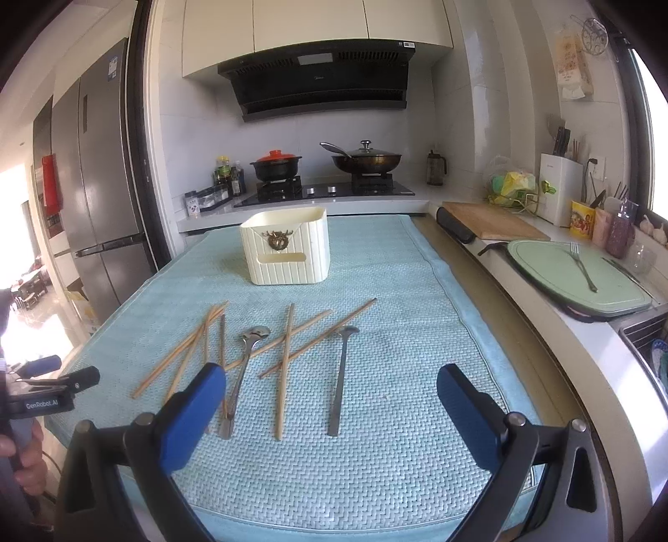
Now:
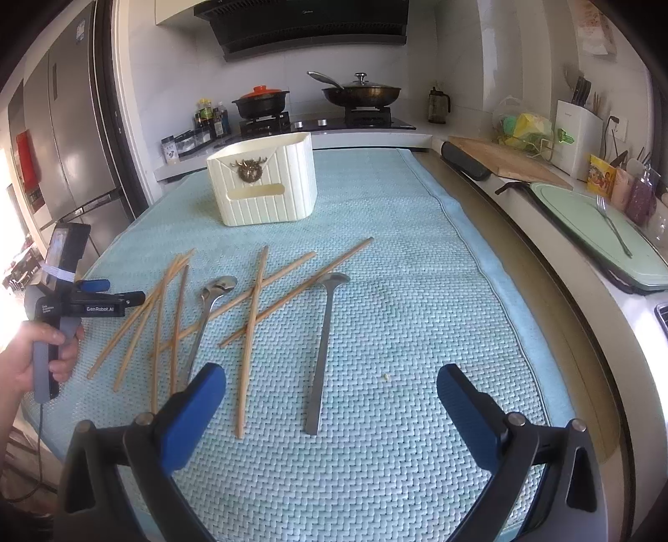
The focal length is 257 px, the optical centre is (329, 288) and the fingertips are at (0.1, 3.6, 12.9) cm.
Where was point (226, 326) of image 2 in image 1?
[263, 363]
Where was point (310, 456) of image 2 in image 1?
[332, 450]
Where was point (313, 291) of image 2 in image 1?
[331, 339]
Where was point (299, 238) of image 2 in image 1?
[318, 298]
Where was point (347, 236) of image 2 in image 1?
[356, 297]
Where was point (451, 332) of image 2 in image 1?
[435, 367]
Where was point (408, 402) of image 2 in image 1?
[402, 413]
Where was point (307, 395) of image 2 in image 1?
[330, 410]
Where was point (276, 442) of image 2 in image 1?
[307, 442]
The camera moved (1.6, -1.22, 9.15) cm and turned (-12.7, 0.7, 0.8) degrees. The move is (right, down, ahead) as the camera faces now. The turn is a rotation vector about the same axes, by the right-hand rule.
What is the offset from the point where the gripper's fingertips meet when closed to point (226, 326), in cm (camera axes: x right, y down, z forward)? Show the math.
In image 1: (263, 363)
Lens distortion: too large to triangulate
Estimated depth ≈ 25.4 cm
Right of the camera ≈ -11.0 cm
Down from the camera ≈ 4.0 cm
Offset = (right, down, depth) − fingertips = (-11.0, 4.0, 25.4) − (0.1, 3.6, 12.9) = (-11.1, 0.4, 12.5) cm
Between the fingers? no
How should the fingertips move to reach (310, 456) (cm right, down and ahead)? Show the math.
In image 1: (332, 450)
Lens distortion: large, but it has little effect on this depth
Without the rotation = (332, 450) rotated by (12.7, -0.7, -0.8) degrees = (330, 379)
Parallax in y = 379 − 456 = -77 px
Pixels from centre = 379 − 288 = 91 px
Depth = (focal length × move down − pixels from centre × move ahead) ÷ parallax = (257 × (-1.22) − 91 × 9.15) ÷ (-77) = (-313.54 − 832.65) ÷ (-77) = -1146.19 ÷ (-77) = 14.9 cm
Right of the camera ≈ -1.3 cm
Down from the camera ≈ 11.5 cm
Offset = (right, down, depth) − fingertips = (-1.3, 11.5, 14.9) − (0.1, 3.6, 12.9) = (-1.4, 7.9, 2.0) cm
Between the fingers? no
